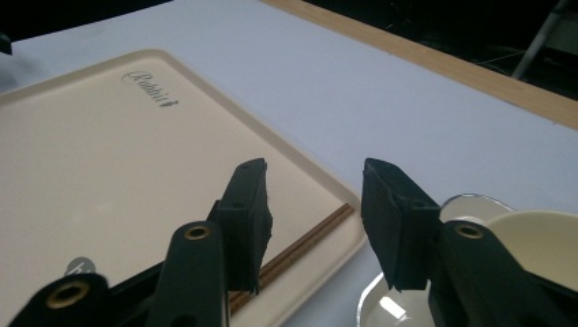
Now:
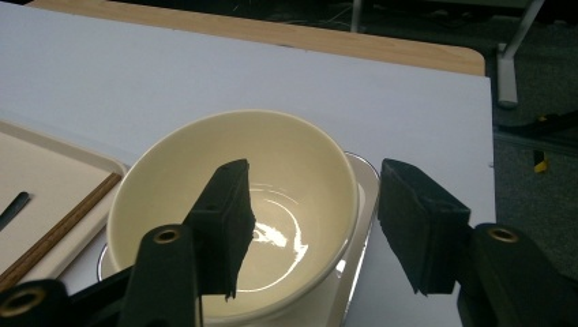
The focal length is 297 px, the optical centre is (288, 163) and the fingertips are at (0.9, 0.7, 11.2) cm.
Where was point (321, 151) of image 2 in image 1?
out of view
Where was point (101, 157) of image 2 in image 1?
[340, 183]
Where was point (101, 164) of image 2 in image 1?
[336, 189]
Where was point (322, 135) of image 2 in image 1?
out of view
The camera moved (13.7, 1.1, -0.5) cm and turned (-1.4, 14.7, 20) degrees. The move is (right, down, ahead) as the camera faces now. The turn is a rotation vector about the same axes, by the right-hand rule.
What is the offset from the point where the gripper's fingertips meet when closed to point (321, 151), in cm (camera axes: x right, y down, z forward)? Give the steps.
Same point in image 1: out of view, so can't triangulate
Estimated depth ≈ 16.9 cm
Right of the camera = (x - centre x) · depth / focal length = (321 - 288) · 16.9 / 297 = 1.9 cm
Down from the camera = (y - centre y) · depth / focal length = (151 - 163) · 16.9 / 297 = -0.7 cm
Offset = (right, down, depth) - fingertips = (1.9, -0.7, 16.9) - (0.9, 0.7, 11.2) = (1.0, -1.4, 5.7) cm
Between the fingers? no
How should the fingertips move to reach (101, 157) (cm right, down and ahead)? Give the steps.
Same point in image 1: (340, 183)
Lens distortion: small
Corrected for the turn = (340, 183) rotated by (1.4, -14.7, -20) degrees = (267, 170)
Shift in x = 267 - 101 = 166 px
Pixels from centre = 267 - 288 = -21 px
Depth = (focal length · move right - pixels from centre · move ahead) / shift = (297 · 13.7 - (-21) · (-0.5)) / 166 = (4068.9 - 10.5) / 166 = 4058.4 / 166 = 24.4 cm
Right of the camera = (x - centre x) · depth / focal length = (101 - 288) · 24.4 / 297 = -15.4 cm
Down from the camera = (y - centre y) · depth / focal length = (157 - 163) · 24.4 / 297 = -0.5 cm
Offset = (right, down, depth) - fingertips = (-15.4, -0.5, 24.4) - (0.9, 0.7, 11.2) = (-16.3, -1.2, 13.2) cm
Between the fingers? no
